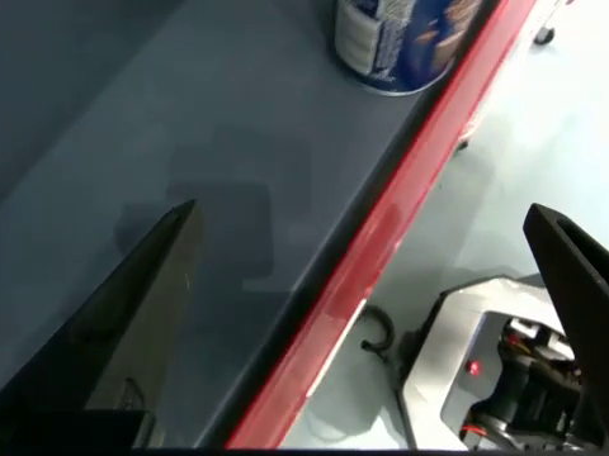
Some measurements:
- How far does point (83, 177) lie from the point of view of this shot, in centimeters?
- 21.2 cm.
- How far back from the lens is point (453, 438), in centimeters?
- 84.6 cm.
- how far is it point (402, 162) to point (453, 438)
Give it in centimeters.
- 83.9 cm.
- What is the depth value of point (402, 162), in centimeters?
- 21.0 cm.
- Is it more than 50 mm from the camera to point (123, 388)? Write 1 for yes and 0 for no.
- 1
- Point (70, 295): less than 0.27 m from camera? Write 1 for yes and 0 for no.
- 1
